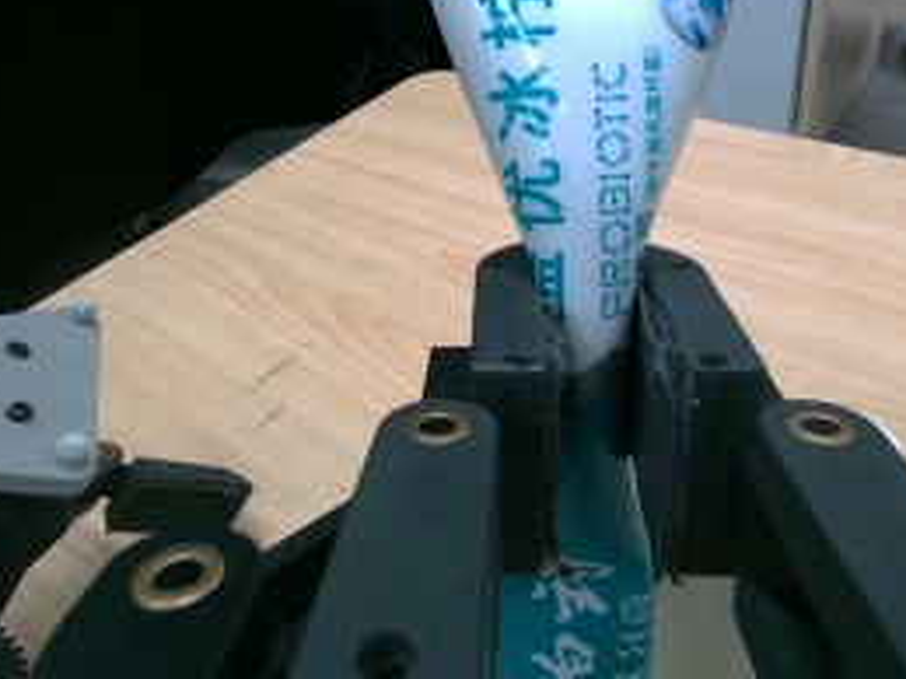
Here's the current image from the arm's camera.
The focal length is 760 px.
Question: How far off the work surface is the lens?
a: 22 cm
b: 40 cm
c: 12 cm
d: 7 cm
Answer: a: 22 cm

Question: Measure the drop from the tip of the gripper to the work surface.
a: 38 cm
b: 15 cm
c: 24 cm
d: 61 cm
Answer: b: 15 cm

